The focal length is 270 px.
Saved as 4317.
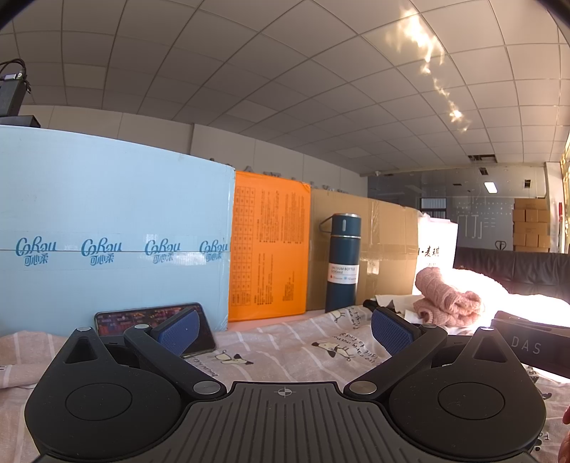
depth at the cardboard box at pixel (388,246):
70.2 centimeters
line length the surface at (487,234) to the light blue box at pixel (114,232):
651.6 centimeters
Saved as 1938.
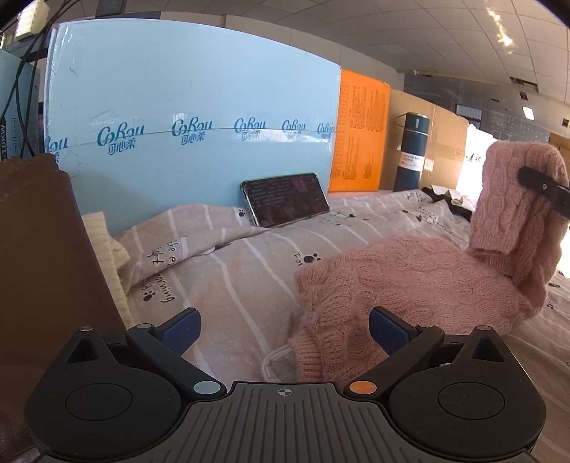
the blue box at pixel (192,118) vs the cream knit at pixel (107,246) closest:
the cream knit
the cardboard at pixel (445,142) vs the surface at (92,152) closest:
the surface at (92,152)
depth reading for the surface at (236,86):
29.6 centimeters
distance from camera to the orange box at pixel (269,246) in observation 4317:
52.4 centimeters
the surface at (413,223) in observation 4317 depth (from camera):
75.4 centimeters
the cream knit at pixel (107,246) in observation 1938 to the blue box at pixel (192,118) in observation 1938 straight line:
18.1 centimeters
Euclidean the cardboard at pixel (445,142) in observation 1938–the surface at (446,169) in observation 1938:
9.4 centimeters
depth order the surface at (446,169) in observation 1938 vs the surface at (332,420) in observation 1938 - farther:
the surface at (446,169) in observation 1938
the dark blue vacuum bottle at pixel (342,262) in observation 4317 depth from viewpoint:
54.2 centimeters
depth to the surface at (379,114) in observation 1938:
56.0 centimeters
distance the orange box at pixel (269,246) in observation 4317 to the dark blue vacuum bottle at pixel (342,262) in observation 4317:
15.4 centimeters
